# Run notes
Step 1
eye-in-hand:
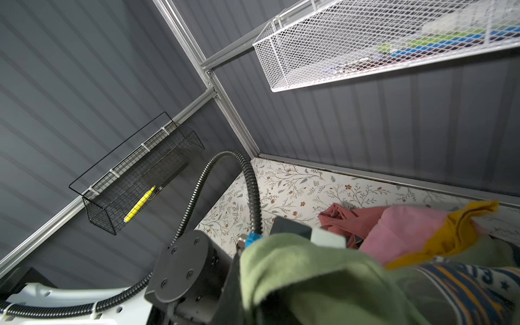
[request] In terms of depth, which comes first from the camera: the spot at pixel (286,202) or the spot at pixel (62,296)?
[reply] the spot at pixel (62,296)
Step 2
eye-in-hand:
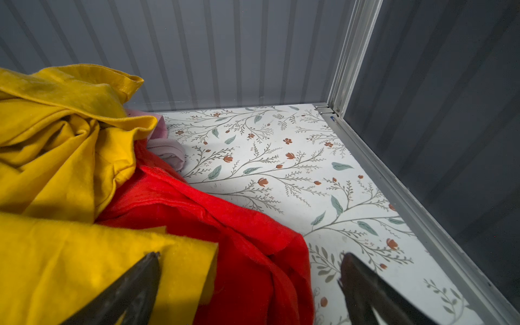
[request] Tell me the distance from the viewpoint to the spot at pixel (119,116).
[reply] ~19.6 cm
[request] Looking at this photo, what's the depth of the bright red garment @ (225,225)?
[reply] ~15.4 cm
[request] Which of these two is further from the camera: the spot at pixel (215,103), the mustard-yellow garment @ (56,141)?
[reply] the spot at pixel (215,103)
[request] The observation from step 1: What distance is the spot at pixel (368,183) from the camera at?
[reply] ~53.0 cm
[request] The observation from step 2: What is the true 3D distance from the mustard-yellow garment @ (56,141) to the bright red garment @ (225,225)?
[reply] ~14.8 cm
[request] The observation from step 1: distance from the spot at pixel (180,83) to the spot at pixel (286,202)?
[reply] ~58.8 cm
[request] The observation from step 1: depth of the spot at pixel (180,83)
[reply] ~71.7 cm
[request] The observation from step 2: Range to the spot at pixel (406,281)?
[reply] ~17.9 cm
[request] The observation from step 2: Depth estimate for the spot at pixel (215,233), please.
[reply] ~15.0 cm
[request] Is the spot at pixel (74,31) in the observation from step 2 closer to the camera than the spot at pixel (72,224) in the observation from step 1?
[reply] yes
